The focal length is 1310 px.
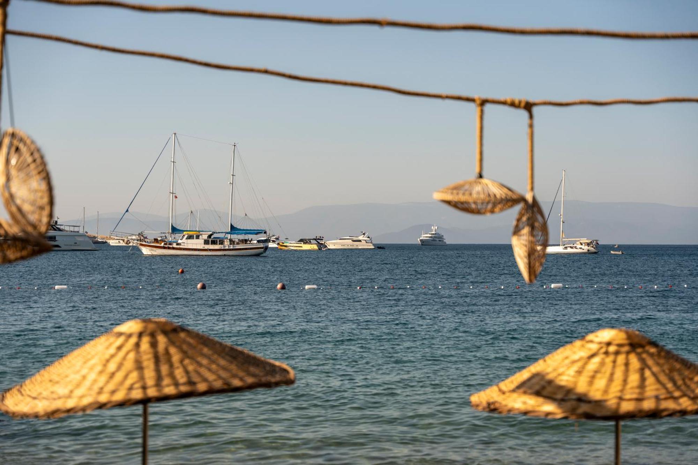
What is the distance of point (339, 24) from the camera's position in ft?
27.1

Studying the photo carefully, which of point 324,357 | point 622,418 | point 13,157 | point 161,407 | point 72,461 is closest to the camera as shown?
point 13,157

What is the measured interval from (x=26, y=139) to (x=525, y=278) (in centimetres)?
381

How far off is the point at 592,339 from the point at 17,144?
556 cm

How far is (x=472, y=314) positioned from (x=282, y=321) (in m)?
11.9

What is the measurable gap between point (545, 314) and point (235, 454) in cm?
4705

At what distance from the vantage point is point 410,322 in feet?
205

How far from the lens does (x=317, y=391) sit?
3341 centimetres

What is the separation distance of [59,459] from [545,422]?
10519mm

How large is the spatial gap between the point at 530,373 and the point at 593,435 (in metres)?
15.8

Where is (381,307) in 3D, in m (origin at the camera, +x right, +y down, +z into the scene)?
(1.90, 4.35, 76.12)

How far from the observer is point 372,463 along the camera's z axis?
2328cm

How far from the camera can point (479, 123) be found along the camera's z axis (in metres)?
9.30

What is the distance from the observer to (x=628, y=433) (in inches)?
1054

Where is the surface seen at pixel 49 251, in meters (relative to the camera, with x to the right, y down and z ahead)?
(-1.83, 0.12, 7.98)

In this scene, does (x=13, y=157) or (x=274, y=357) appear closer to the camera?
(x=13, y=157)

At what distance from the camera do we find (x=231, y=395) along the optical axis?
32.1m

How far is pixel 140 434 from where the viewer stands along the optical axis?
85.5 feet

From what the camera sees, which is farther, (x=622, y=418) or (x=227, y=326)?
(x=227, y=326)

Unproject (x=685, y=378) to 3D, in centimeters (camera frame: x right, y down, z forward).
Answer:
(276, 120, 1070)

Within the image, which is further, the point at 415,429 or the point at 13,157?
the point at 415,429

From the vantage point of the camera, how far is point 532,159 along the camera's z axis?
952 centimetres

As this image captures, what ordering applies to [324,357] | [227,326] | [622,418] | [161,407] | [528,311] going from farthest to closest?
[528,311] → [227,326] → [324,357] → [161,407] → [622,418]
